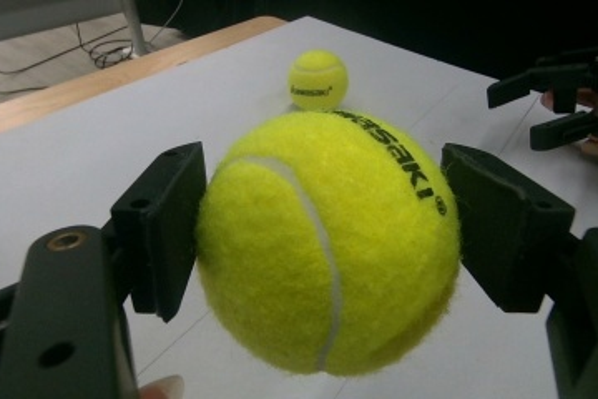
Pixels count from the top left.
(1) What does the tennis ball near (329, 236) measure across?
A) 11.0 cm
B) 6.7 cm
Solution: B
(2) Find the distance between the tennis ball near (329, 236) and the camera.
A) 7.9 cm
B) 3.7 cm
C) 16.6 cm
D) 1.8 cm
Solution: A
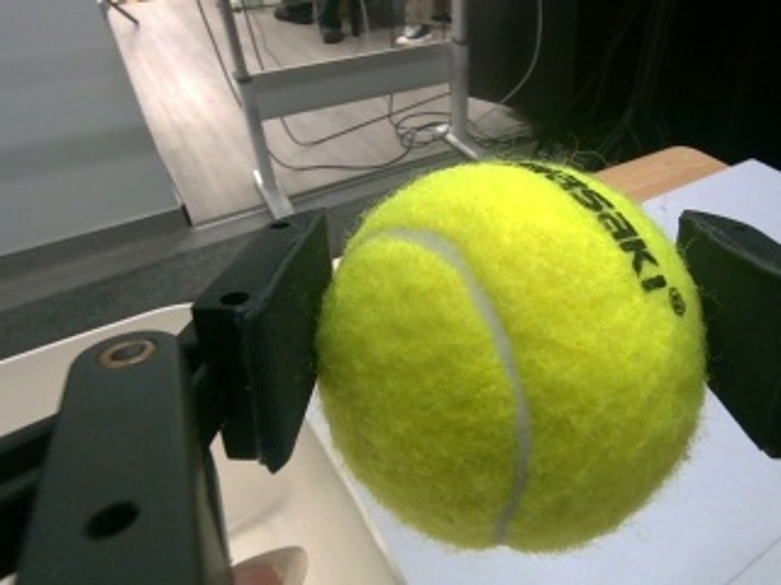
(3) Find the distance between the tennis ball near (513, 347) and the camera.
A) 4.5 cm
B) 13.8 cm
C) 7.9 cm
Solution: C
